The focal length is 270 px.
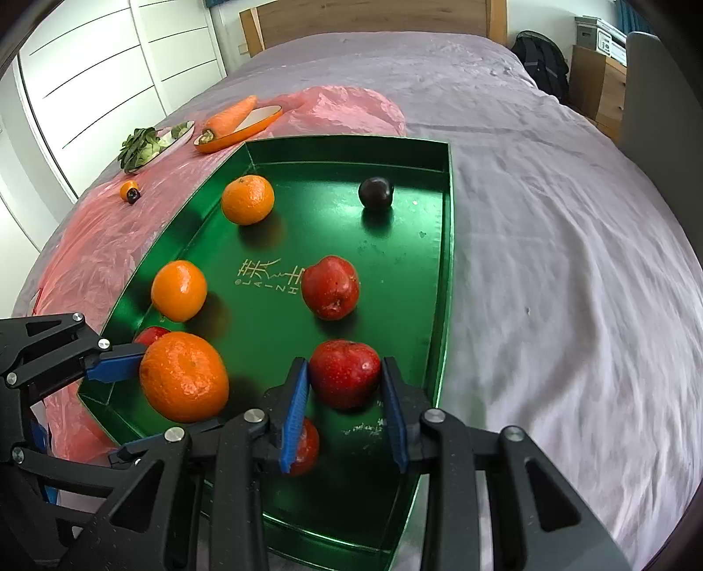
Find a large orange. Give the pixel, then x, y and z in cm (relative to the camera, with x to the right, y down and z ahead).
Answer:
(183, 376), at (-6.8, 3.5, 9.8)

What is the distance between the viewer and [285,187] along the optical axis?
0.239 m

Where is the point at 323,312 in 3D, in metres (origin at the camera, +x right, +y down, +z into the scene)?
(-0.010, 0.009, 0.140)

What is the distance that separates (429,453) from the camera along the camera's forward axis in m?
0.066

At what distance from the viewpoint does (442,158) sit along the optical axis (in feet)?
0.699

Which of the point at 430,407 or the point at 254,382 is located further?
the point at 254,382

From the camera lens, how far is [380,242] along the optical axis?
185 millimetres

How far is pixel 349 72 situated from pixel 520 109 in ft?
1.547

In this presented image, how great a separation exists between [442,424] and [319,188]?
0.215m

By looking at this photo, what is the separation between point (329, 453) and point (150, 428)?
11.8 cm

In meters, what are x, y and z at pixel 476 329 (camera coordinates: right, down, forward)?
(0.076, 0.020, 0.140)

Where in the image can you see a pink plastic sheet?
(97, 246)

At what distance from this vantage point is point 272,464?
6.4cm

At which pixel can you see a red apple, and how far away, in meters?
(345,374), 0.109 meters

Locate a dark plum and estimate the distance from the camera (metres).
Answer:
(375,192), 0.187 metres

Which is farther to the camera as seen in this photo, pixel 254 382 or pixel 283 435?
pixel 254 382

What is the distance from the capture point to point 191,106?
27.81 inches

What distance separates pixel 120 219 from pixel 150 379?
34.7cm

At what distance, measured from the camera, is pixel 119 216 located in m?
0.295

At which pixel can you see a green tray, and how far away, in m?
[343,143], 0.233 m

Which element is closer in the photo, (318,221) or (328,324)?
(328,324)

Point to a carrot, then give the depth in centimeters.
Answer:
(231, 115), 37.3 centimeters

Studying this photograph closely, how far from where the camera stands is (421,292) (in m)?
0.158
